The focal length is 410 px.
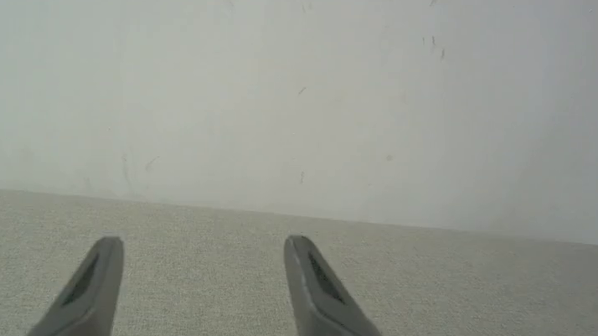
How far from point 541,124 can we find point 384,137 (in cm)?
23.6

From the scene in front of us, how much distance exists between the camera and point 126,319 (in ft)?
0.85

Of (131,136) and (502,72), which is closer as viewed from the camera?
(131,136)

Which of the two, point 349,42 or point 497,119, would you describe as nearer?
point 349,42

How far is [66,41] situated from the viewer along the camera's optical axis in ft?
1.61

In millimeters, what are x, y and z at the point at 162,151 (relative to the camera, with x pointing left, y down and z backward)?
(197, -25, -578)

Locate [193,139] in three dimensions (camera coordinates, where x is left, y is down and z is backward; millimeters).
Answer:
(151, -41, -581)

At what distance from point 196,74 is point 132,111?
102mm

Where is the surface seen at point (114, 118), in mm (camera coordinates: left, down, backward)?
(255, -70, -544)

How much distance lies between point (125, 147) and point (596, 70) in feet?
2.22

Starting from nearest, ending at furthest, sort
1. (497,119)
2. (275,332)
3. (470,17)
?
1. (275,332)
2. (470,17)
3. (497,119)

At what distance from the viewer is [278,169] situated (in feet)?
2.06

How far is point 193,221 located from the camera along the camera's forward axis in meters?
0.41

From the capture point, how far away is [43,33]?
48.2 cm

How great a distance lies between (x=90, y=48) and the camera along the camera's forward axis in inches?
19.74

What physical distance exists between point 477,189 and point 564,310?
1.090ft

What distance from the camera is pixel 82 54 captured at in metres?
0.50

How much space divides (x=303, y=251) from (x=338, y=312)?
2.0 centimetres

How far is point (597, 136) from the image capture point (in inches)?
28.14

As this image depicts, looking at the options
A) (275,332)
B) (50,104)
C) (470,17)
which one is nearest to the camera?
(275,332)

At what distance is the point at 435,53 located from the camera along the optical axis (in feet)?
1.98

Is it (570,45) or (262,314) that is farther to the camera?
(570,45)

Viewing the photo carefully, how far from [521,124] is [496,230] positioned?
18.5 cm
